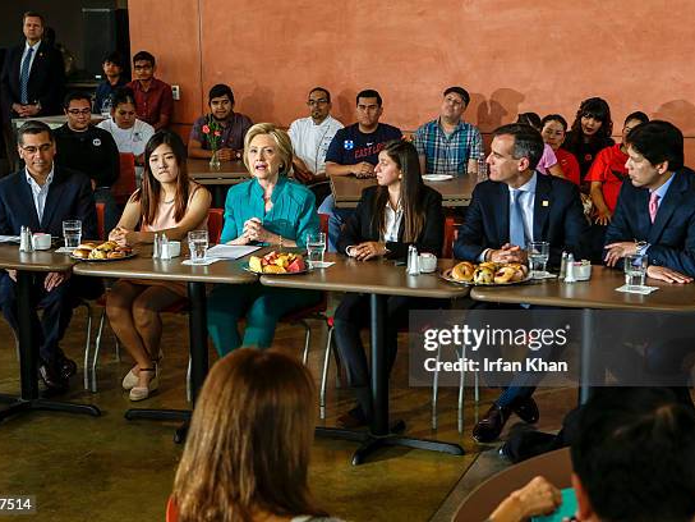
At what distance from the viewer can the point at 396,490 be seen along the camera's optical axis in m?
4.54

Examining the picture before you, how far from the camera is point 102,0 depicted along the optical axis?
1624 cm

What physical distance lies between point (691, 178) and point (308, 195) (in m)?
1.84

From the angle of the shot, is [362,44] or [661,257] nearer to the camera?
[661,257]

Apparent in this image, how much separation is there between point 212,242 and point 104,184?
7.36 ft

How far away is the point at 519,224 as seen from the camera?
524cm

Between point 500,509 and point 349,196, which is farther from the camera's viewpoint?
point 349,196

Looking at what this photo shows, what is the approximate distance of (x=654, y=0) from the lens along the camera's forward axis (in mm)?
8198

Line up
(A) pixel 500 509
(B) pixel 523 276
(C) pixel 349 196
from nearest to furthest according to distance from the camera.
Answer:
(A) pixel 500 509, (B) pixel 523 276, (C) pixel 349 196

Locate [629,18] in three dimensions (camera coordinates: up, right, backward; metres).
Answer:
(1.78, 2.07, -8.28)

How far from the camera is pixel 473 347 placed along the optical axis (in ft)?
17.6

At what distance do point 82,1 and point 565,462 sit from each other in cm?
1483

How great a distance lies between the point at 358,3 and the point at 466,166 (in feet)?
6.17

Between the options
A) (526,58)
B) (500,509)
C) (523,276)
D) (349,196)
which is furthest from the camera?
(526,58)

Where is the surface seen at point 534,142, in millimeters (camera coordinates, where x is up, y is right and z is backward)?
(540, 854, -5132)

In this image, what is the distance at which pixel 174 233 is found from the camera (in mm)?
5677

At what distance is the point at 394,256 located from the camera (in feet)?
16.6

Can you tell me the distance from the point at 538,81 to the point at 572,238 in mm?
3747

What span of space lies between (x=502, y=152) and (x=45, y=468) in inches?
96.8

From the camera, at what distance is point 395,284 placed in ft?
14.8

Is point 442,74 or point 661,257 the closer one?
point 661,257

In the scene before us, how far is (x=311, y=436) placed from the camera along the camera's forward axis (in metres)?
2.11

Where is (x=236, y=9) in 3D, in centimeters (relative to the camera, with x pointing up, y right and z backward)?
(218, -96, -975)
